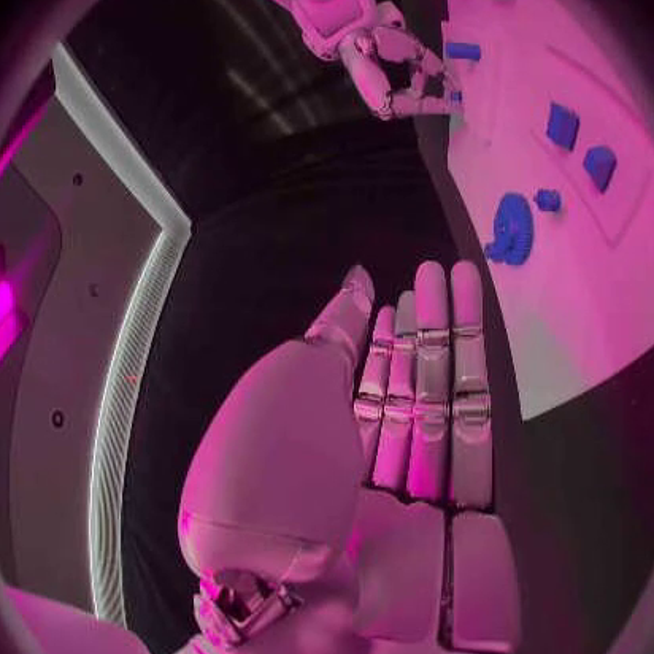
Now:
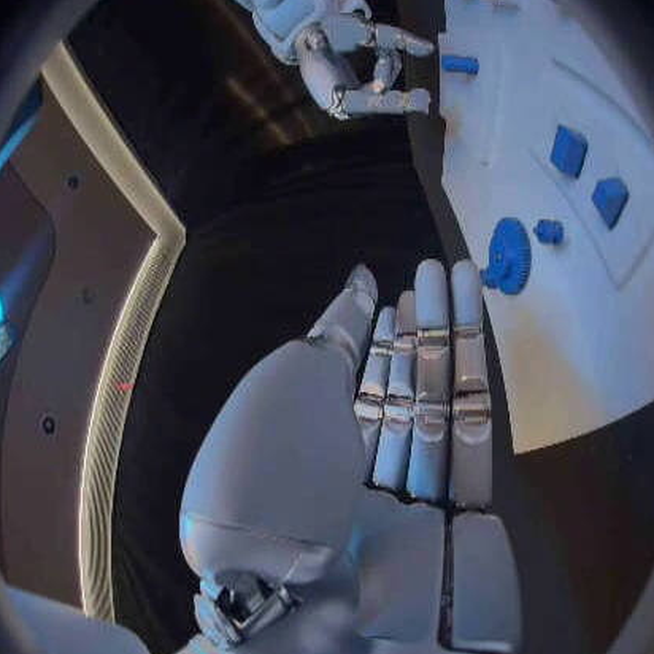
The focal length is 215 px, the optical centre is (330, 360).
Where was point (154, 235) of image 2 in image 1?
[160, 228]
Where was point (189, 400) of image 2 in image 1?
[198, 389]
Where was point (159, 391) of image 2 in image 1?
[168, 381]
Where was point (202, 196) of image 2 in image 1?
[206, 188]
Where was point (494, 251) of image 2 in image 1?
[498, 224]
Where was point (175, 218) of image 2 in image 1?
[180, 211]
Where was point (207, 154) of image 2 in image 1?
[210, 147]
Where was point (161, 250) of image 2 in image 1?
[167, 242]
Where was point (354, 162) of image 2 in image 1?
[358, 150]
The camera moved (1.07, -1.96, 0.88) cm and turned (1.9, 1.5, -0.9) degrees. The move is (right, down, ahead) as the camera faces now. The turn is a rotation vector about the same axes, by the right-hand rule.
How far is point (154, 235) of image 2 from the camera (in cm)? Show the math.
Same point in image 1: (160, 228)
Lens distortion: too large to triangulate
Estimated depth ≈ 112.4 cm
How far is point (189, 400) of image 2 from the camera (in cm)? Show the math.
Same point in image 1: (198, 389)
Lens distortion: too large to triangulate
Estimated depth ≈ 78.4 cm
